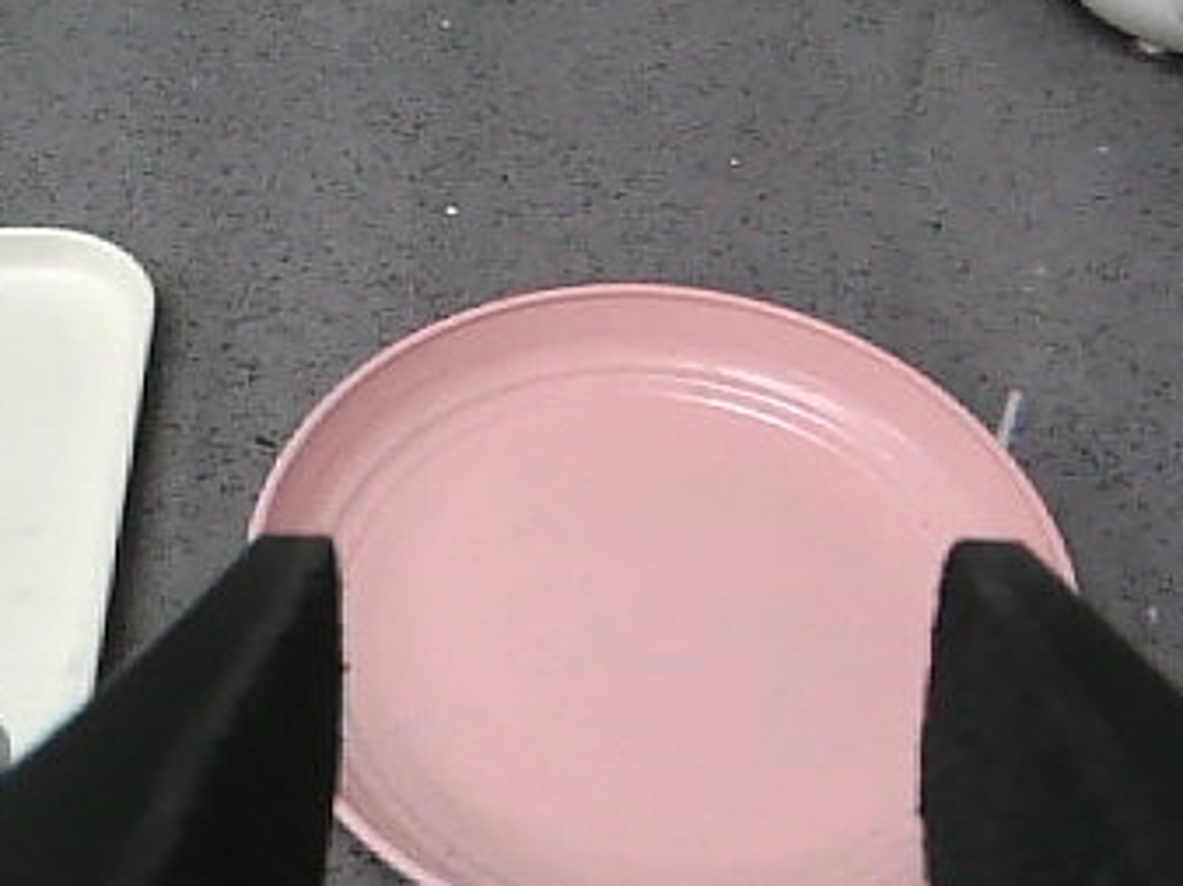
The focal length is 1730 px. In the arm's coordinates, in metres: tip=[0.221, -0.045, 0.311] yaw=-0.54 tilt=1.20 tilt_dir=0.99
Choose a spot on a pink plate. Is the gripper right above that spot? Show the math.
Pink plate: pixel (642, 523)
Spot straight below the gripper: below the image
Error right in the image ≈ 0.028 m
Error up in the image ≈ 0.212 m
Image right, in the arm's axes = (cos(yaw), sin(yaw)) = (cos(-0.54), sin(-0.54)) = (0.858, -0.514)
Image up, in the arm's axes = (-sin(yaw), cos(yaw)) = (0.514, 0.858)
Move = error right * image right + error up * image up = 0.028 * (0.858, -0.514) + 0.212 * (0.514, 0.858) = (0.133, 0.168) m
New position = tip + move = (0.221, -0.045) + (0.133, 0.168) = (0.354, 0.123) m
Length of the move = sqrt(0.133^2 + 0.168^2) = 0.214 m
Lined up (within 0.02 m)? 0.214 >= 0.02, so no
